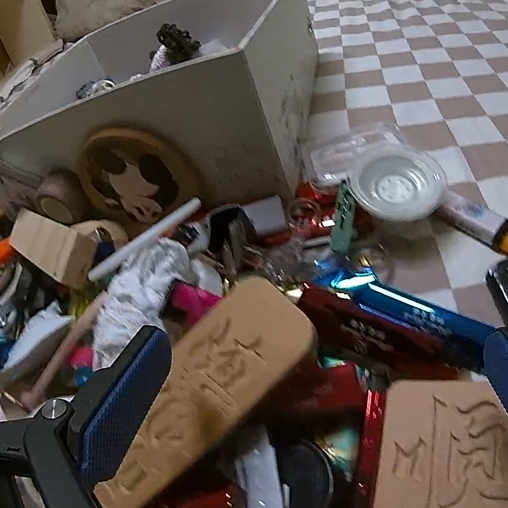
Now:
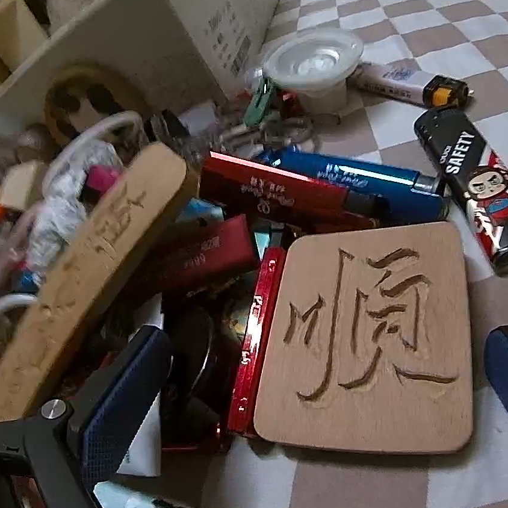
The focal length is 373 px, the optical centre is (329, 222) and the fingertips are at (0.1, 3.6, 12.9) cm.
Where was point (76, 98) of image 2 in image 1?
[122, 161]
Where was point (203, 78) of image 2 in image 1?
[273, 172]
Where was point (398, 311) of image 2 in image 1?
[481, 450]
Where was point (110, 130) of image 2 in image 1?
[176, 224]
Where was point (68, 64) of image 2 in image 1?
[120, 124]
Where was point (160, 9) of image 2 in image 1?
[242, 93]
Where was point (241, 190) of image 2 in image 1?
[340, 329]
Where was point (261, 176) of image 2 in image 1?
[361, 319]
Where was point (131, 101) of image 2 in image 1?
[190, 182]
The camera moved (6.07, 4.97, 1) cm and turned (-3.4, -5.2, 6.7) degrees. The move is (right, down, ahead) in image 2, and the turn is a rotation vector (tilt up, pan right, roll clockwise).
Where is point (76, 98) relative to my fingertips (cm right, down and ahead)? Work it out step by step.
Same point in image 1: (122, 161)
Lens distortion: too large to triangulate
Depth by eye ~ 20.4 cm
Right of the camera ~ -17.6 cm
Down from the camera ~ -8.6 cm
Offset = (right, down, depth) - fingertips = (-17.6, -8.6, 20.4) - (0.1, 3.6, 12.9) = (-17.7, -12.2, 7.5) cm
Between the fingers? no
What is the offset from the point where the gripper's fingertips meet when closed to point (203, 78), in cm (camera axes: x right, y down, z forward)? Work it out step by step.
Same point in image 1: (273, 172)
Lens distortion: too large to triangulate
Depth by eye ~ 21.3 cm
Right of the camera ~ -8.0 cm
Down from the camera ~ -9.1 cm
Offset = (right, down, depth) - fingertips = (-8.0, -9.1, 21.3) - (0.1, 3.6, 12.9) = (-8.1, -12.7, 8.4) cm
Between the fingers? no
